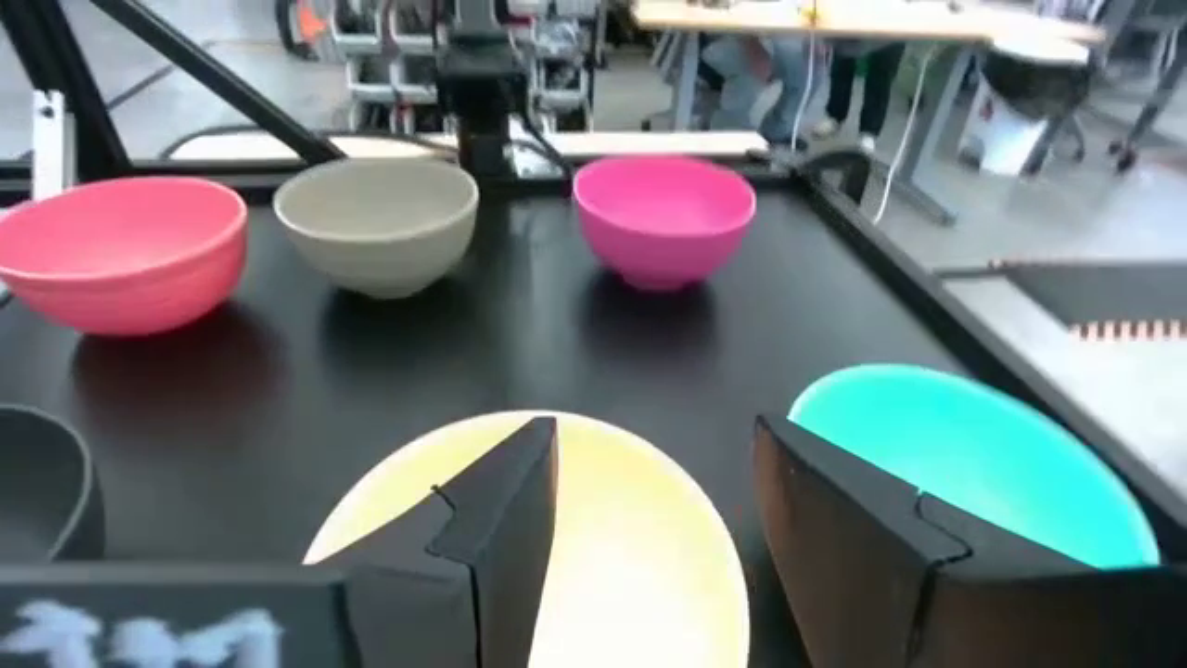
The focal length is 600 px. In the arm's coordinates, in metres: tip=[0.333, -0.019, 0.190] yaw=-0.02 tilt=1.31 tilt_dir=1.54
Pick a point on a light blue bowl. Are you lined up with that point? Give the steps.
Light blue bowl: at (950, 435)
Going straight down, the gripper lands: below the image
Error right in the image ≈ 0.189 m
Error up in the image ≈ 0.156 m
Image right, in the arm's axes = (cos(yaw), sin(yaw)) = (cos(-0.02), sin(-0.02)) = (1.000, -0.020)
Image up, in the arm's axes = (-sin(yaw), cos(yaw)) = (0.020, 1.000)
Move = error right × image right + error up × image up = 0.189 × (1.000, -0.020) + 0.156 × (0.020, 1.000) = (0.192, 0.152) m
Target = tip + move = (0.333, -0.019) + (0.192, 0.152) = (0.525, 0.133) m
Distance to move = √(0.192² + 0.152²) = 0.245 m
Lined up (within 0.02 m)? 0.245 ≥ 0.02, so no
